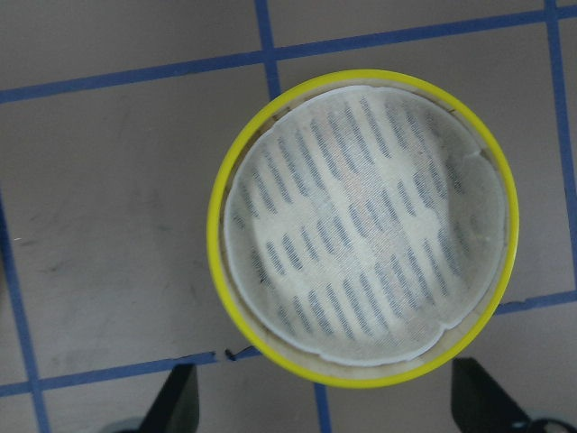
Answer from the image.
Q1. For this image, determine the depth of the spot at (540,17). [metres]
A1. 0.34 metres.

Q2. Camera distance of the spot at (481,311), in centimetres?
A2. 30 centimetres.

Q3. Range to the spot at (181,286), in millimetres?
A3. 349 millimetres.

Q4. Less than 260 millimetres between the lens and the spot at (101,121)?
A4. No.

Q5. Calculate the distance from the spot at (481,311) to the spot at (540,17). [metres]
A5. 0.24 metres.

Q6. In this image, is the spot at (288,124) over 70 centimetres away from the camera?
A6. No.

